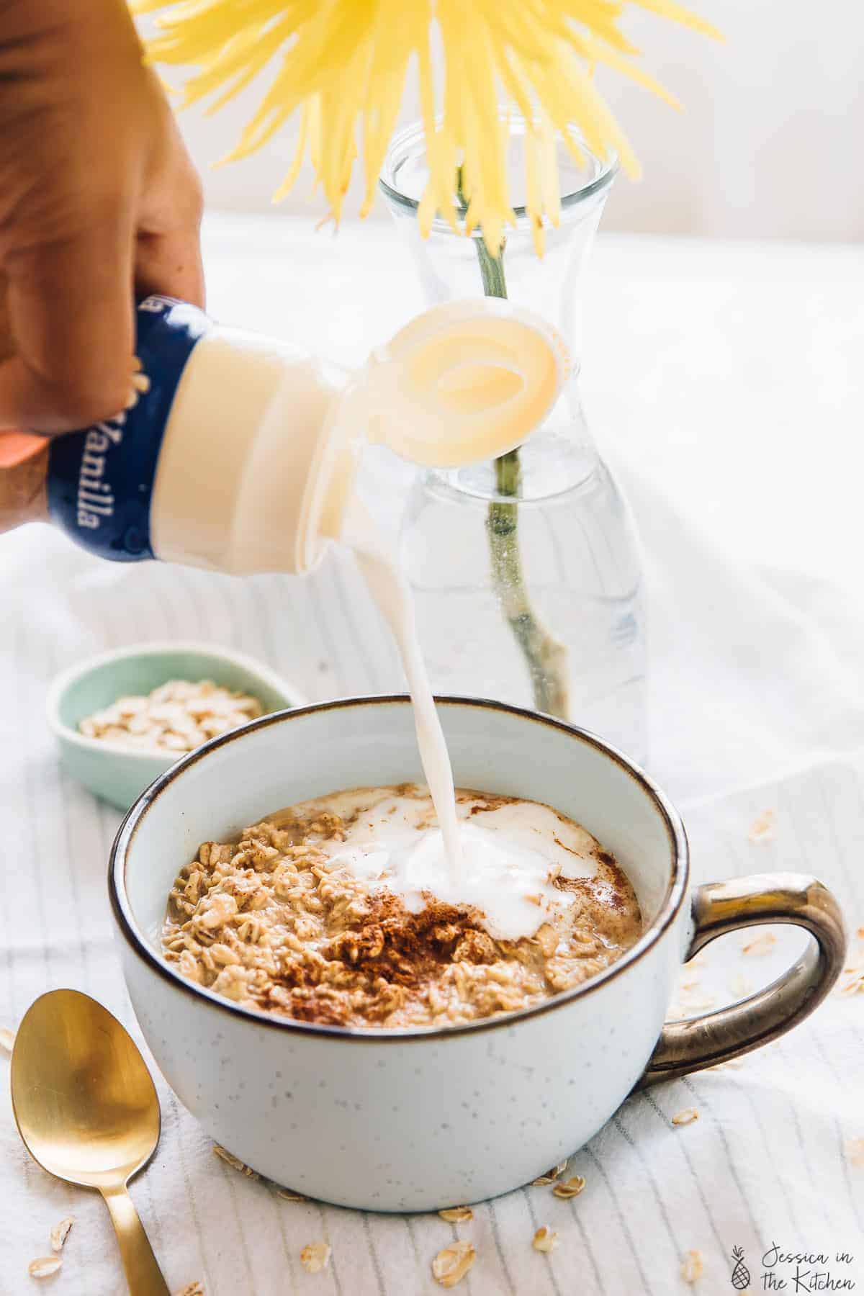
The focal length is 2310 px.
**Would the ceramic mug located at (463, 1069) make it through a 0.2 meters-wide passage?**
yes

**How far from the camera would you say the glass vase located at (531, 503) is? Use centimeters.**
around 58.3 centimeters

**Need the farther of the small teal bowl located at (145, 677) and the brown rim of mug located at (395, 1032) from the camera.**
the small teal bowl

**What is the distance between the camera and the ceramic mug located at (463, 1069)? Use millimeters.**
around 452 millimeters

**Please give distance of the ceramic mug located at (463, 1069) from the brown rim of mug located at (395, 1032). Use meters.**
around 0.016 meters

